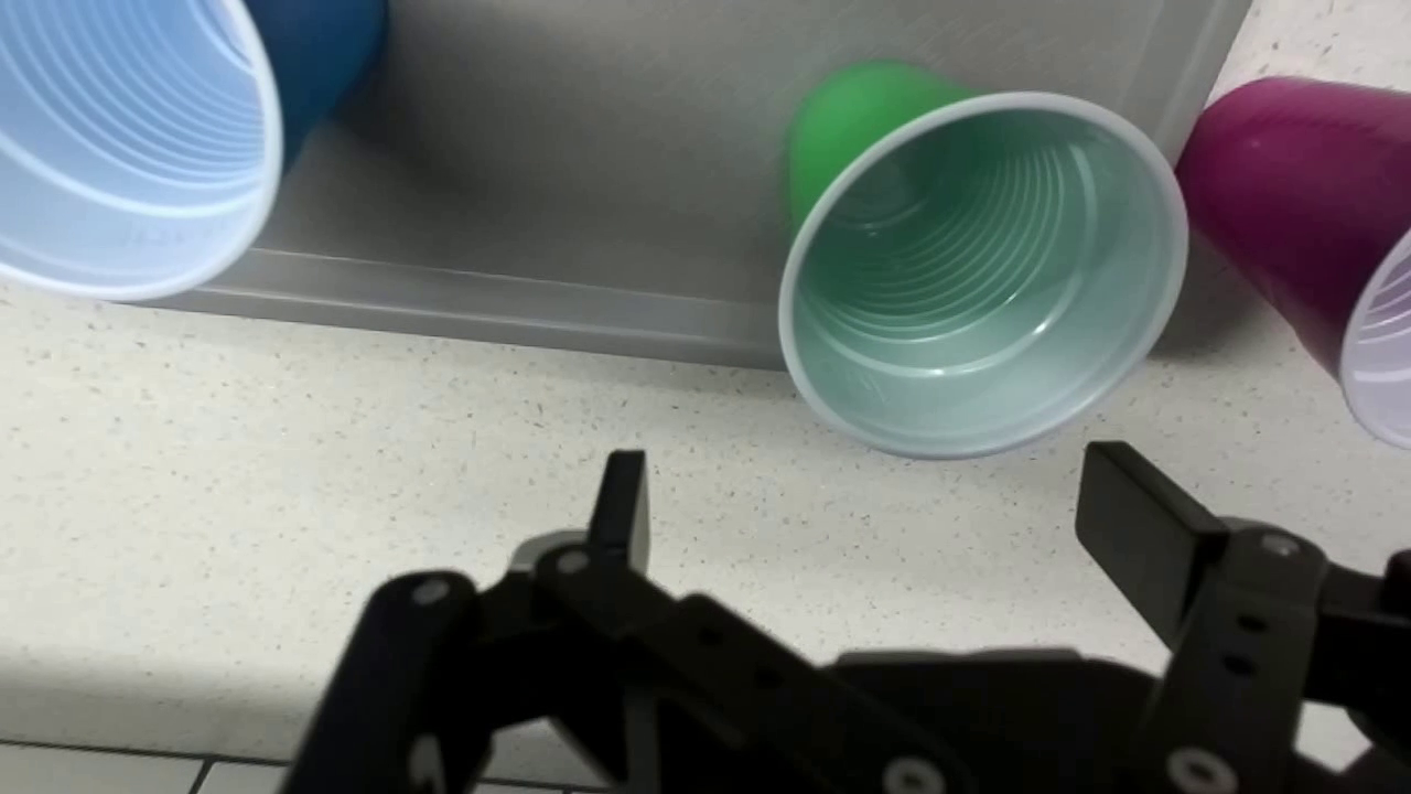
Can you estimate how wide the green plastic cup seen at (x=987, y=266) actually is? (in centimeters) 9.0 cm
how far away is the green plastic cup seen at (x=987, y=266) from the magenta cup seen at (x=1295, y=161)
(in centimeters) 9.2 cm
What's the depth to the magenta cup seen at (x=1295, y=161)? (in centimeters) 23.6 cm
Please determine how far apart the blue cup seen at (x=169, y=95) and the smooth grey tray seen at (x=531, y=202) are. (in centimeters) 10.9 cm
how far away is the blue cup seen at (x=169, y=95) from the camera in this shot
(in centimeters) 22.2 cm
